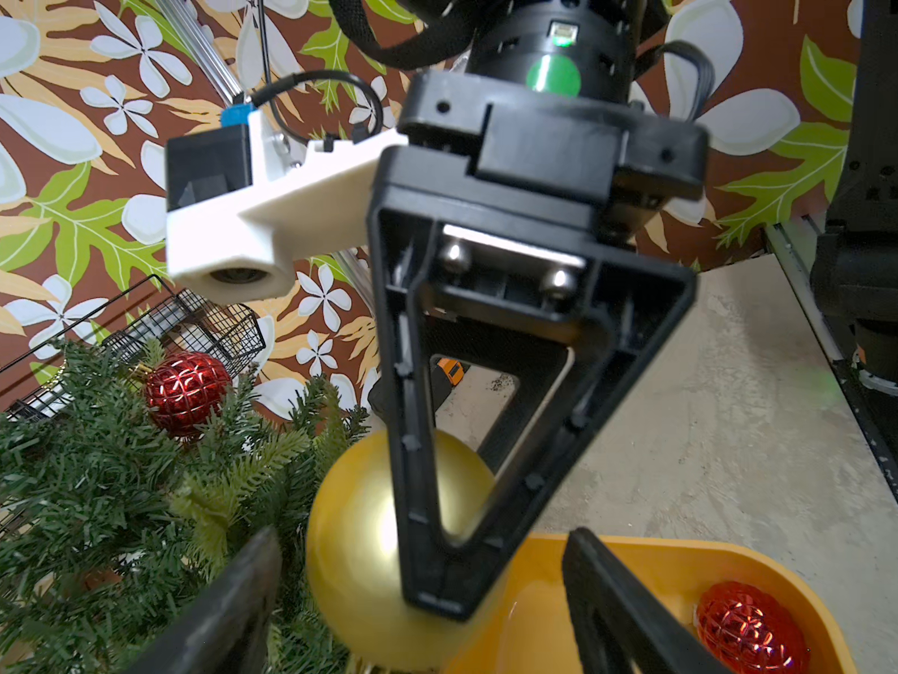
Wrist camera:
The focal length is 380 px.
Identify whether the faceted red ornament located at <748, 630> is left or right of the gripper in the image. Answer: right
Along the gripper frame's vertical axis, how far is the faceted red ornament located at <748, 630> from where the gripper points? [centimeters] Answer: 16.4 down
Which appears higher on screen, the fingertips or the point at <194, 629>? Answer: the fingertips
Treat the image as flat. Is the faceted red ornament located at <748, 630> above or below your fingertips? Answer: below
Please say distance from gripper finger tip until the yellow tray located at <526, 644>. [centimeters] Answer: 32.7
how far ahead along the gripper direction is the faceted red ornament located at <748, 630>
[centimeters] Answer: 6.7
